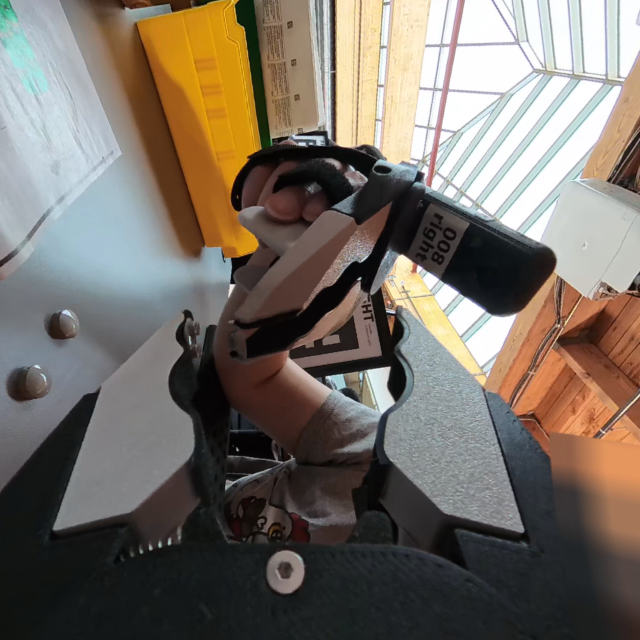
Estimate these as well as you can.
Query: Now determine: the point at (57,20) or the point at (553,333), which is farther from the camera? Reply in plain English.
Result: Farther: the point at (553,333)
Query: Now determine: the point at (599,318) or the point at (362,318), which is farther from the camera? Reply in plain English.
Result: Farther: the point at (599,318)
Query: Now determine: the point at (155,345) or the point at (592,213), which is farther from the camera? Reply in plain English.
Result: Farther: the point at (592,213)
